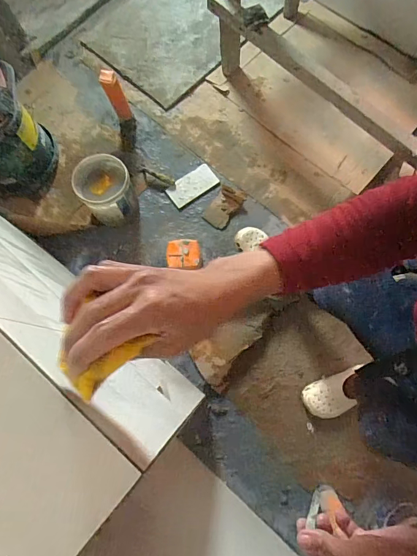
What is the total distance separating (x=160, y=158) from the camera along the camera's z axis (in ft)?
4.843

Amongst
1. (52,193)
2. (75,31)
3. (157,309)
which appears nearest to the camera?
(157,309)

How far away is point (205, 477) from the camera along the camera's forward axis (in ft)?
4.005

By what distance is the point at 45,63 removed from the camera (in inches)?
62.89

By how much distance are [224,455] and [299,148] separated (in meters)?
1.139

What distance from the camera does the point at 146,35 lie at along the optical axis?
64.11 inches

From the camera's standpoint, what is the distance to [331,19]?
1.514m

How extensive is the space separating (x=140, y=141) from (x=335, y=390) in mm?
1158

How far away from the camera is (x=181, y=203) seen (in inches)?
56.21

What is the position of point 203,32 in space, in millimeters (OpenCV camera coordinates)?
(-20, -1096, 1599)

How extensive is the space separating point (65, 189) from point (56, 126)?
306 mm

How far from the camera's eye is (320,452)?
1.259 m

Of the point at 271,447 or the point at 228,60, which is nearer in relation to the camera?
the point at 271,447

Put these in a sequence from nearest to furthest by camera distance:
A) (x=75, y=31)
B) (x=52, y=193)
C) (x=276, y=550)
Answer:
(x=276, y=550) < (x=52, y=193) < (x=75, y=31)

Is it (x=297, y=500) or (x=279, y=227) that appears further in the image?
(x=279, y=227)

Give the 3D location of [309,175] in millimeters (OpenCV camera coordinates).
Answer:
(398, -408, 1439)

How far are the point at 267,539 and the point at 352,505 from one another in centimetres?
27.2

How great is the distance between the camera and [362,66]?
5.004ft

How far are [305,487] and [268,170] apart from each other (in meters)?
1.081

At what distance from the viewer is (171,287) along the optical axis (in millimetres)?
322

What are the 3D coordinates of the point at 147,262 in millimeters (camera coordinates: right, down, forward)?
(-215, -64, 1397)

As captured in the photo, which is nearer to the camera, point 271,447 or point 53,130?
point 271,447

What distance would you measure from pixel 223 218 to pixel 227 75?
2.193ft
